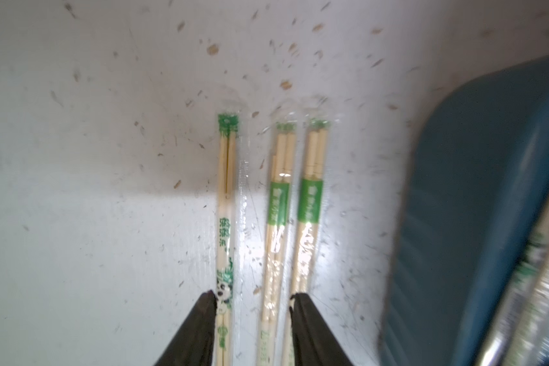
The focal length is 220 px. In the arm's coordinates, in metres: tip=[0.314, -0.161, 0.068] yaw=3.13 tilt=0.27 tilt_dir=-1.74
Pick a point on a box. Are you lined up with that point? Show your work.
Box: at (469, 206)
Where the gripper would land: (252, 241)
Offset right in the image ≈ 0.089 m
Offset up in the image ≈ 0.040 m
Image right, in the arm's axes = (cos(yaw), sin(yaw)) = (cos(3.13), sin(3.13)) = (-1.000, 0.012)
Image up, in the arm's axes = (-sin(yaw), cos(yaw)) = (-0.012, -1.000)
Move = offset right * image right + offset up * image up = 0.089 * (-1.000, 0.012) + 0.040 * (-0.012, -1.000) = (-0.089, -0.039) m
Goal = tip + move = (0.314, -0.161) + (-0.089, -0.039) = (0.225, -0.200) m
Distance to move = sqrt((-0.089)^2 + (-0.039)^2) = 0.097 m
Lined up (within 0.02 m)? 0.097 >= 0.02, so no
